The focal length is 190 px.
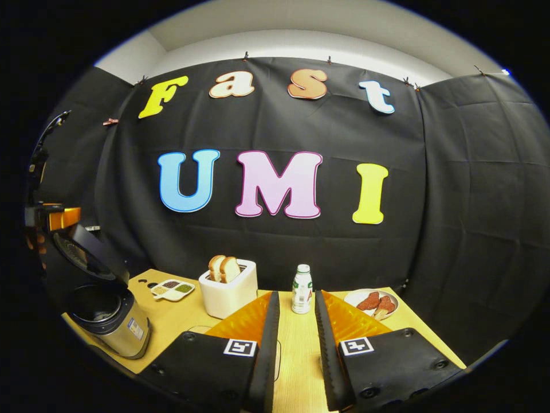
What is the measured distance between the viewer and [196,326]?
387mm

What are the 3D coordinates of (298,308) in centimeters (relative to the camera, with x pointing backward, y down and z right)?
(-49.2, 36.5, 6.5)

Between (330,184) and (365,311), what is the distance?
0.58 m

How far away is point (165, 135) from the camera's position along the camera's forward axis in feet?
2.37

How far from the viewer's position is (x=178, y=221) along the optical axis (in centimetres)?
74.5

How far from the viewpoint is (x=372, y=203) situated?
733 mm

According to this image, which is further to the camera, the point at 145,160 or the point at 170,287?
the point at 145,160

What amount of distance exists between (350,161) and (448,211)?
0.59 m

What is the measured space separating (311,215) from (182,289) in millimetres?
632

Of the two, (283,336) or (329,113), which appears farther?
(329,113)

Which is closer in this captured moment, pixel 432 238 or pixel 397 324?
pixel 397 324

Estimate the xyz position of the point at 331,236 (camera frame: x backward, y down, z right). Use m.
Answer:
(-0.737, 0.142, 0.238)

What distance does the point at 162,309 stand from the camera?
432mm

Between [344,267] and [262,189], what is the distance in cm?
52.9

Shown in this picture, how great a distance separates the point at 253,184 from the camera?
0.75 m

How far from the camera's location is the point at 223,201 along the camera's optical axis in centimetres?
74.9

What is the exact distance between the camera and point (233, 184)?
74.9cm

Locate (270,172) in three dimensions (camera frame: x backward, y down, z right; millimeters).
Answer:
(-747, -160, -19)

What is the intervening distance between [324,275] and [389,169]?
2.119 feet

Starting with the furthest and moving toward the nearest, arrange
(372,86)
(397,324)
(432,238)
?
(372,86) → (432,238) → (397,324)

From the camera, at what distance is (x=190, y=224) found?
0.75 metres

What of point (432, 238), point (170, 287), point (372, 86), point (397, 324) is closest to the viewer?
point (397, 324)

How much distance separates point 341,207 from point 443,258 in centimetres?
62.4
